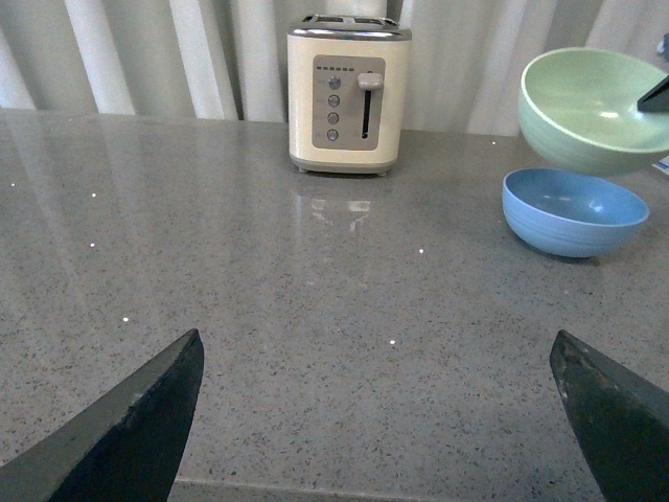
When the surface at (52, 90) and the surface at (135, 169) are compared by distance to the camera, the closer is the surface at (135, 169).
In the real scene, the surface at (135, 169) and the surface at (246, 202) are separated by 196 mm, point to point.
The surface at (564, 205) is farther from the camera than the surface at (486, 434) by 220 mm.
